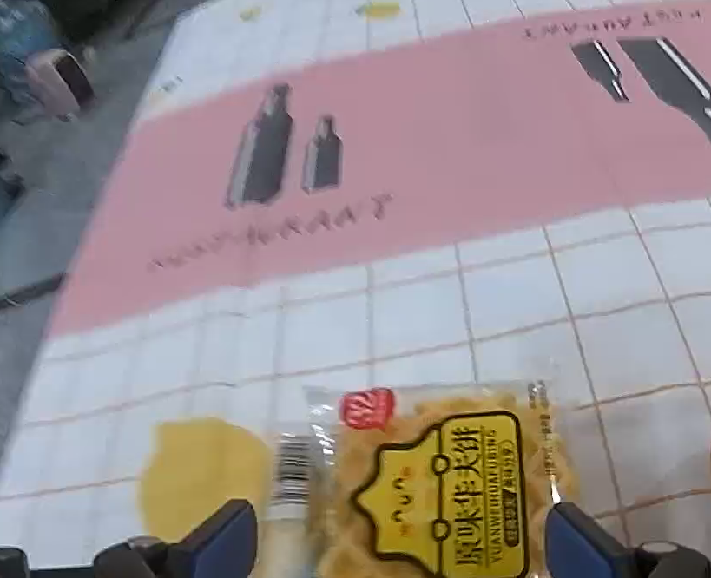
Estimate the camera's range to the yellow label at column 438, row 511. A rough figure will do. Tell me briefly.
About 18 cm from the camera.
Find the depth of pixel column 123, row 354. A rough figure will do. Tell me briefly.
Approximately 37 cm.
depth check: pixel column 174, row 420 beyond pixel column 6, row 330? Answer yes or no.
no
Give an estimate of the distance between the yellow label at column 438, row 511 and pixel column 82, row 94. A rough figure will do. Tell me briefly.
I get 206 cm.
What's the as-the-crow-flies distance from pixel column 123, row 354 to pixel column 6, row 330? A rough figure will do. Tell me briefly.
That's roughly 101 cm.
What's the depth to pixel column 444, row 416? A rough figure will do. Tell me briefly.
Looks like 20 cm.
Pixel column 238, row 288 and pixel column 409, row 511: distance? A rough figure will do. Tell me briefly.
About 22 cm, straight-line.
